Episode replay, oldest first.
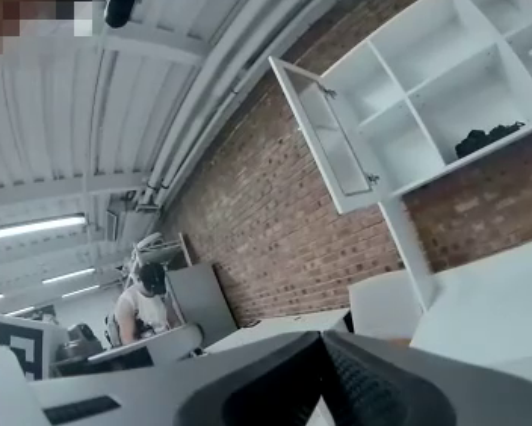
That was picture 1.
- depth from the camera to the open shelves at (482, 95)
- 63 cm
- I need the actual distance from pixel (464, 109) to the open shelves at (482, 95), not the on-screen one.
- 10 cm
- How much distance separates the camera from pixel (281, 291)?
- 183 cm
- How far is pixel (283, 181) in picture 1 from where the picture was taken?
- 165 cm
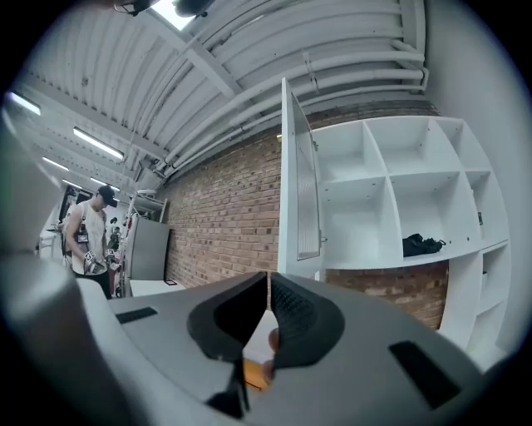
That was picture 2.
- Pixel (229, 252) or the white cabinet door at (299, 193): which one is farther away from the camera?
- Pixel (229, 252)
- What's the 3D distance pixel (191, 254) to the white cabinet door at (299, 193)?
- 150 cm
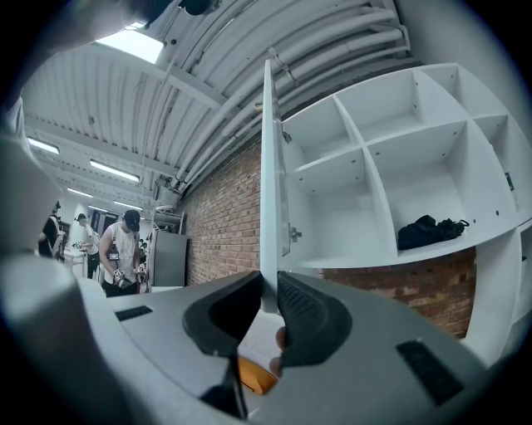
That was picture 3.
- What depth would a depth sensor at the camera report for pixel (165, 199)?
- 306 cm
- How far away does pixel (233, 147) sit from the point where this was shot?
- 150 cm
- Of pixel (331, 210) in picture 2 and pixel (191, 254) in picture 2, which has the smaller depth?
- Pixel (331, 210) in picture 2
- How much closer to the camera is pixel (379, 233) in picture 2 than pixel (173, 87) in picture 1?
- 144 cm
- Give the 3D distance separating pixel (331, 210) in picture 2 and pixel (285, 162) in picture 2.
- 53 cm
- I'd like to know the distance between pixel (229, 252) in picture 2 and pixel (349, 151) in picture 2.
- 115 cm
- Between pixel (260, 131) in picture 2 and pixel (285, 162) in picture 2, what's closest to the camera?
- Pixel (285, 162) in picture 2
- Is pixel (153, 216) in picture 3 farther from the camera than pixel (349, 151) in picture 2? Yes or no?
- Yes
